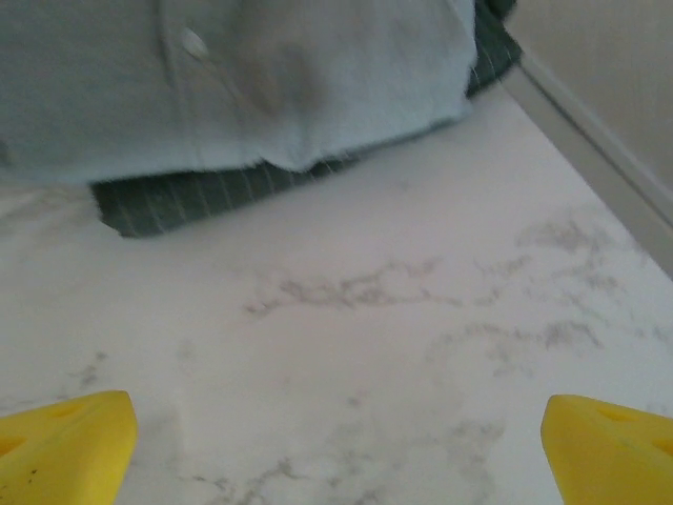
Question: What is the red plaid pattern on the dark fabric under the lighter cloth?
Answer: The dark fabric isn't red plaid; it has thin, pale stripes.

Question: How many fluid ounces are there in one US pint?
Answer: 16 fluid ounces

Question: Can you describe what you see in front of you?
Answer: Some folded-looking cloth, a light grey piece over a darker one, lies on a white marble-patterned surface, with my two yellow gripper fingers at the lower corners.

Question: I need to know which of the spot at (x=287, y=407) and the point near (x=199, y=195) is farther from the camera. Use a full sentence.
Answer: Comparing the point near (x=199, y=195) and the spot at (x=287, y=407), the more distant object is the point near (x=199, y=195).

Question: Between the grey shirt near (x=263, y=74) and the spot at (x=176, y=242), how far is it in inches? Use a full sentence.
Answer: The distance of the spot at (x=176, y=242) from the grey shirt near (x=263, y=74) is about 4 inches.

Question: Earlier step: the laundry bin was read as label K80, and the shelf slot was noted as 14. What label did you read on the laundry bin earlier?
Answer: K80

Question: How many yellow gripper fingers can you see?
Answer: Two

